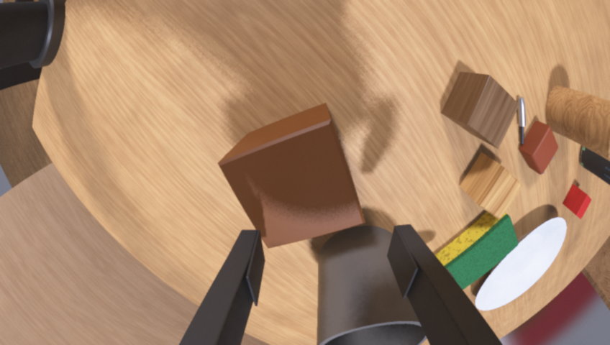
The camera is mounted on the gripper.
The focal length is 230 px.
[INFO] the mug seen at 362,292 offset left or right of the jaws: right by 25 millimeters
[INFO] forward gap from the fingertips along the tool axis to the plate seen at 522,265: 52 millimeters
[INFO] pre-approach fingertip alignment for the block seen at 480,107: right by 94 millimeters and up by 68 millimeters
[INFO] the cube seen at 293,179 L-R distance from jaws: left by 16 millimeters
[INFO] sideways offset of the plug seen at 539,146 from fingertips: right by 190 millimeters
